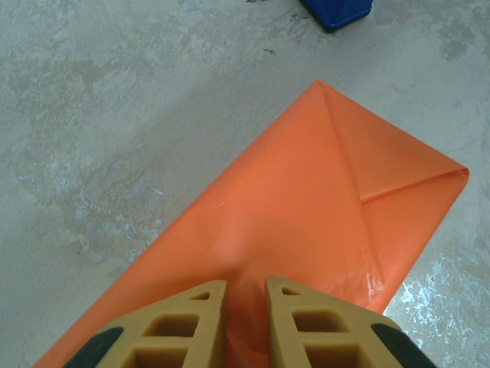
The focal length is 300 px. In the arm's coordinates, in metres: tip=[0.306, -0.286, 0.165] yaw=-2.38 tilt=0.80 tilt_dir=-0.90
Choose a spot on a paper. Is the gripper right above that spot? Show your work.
Paper: at (307, 192)
Going straight down, the gripper lands at: (244, 291)
Offset right in the image: about 0.021 m
Offset up in the image: about 0.032 m
Image right, in the arm's axes = (cos(yaw), sin(yaw)) = (cos(-2.38), sin(-2.38)) = (-0.724, -0.690)
Image up, in the arm's axes = (-sin(yaw), cos(yaw)) = (0.690, -0.724)
Move = offset right * image right + offset up * image up = 0.021 * (-0.724, -0.690) + 0.032 * (0.690, -0.724) = (0.007, -0.038) m
Target = tip + move = (0.306, -0.286) + (0.007, -0.038) = (0.313, -0.324) m
Length of the move = sqrt(0.007^2 + (-0.038)^2) = 0.039 m
Lined up (within 0.02 m)? 0.039 >= 0.02, so no
